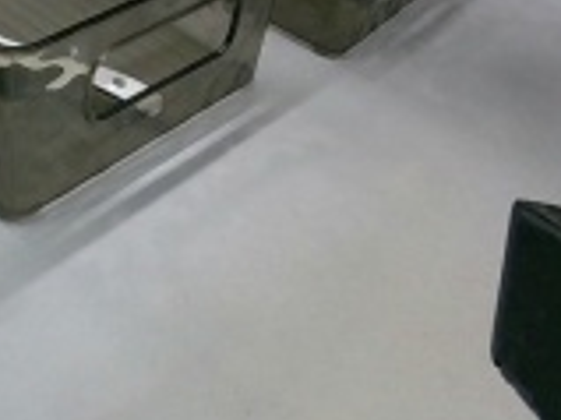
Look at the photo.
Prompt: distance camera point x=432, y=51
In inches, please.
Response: approx. 16.5 in

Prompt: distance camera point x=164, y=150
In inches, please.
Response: approx. 12.4 in

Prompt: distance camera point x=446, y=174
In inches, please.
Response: approx. 13.6 in

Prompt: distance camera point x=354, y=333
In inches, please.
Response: approx. 10.6 in

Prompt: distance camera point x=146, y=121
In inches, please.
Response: approx. 11.9 in

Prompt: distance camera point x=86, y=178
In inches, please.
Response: approx. 11.3 in

